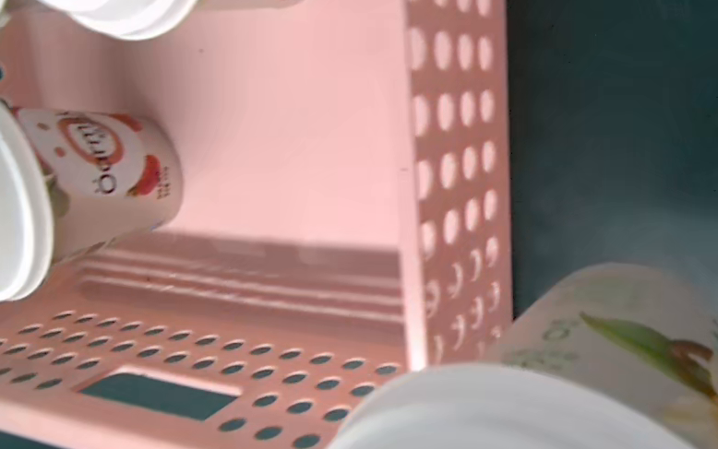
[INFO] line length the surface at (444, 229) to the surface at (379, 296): 10.1 centimetres
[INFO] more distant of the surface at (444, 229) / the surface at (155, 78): The surface at (155, 78)
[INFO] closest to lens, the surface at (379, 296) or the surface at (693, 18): The surface at (693, 18)
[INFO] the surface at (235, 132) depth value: 28.1 centimetres
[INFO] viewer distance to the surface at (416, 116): 14.3 centimetres
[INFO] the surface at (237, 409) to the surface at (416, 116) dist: 13.0 centimetres
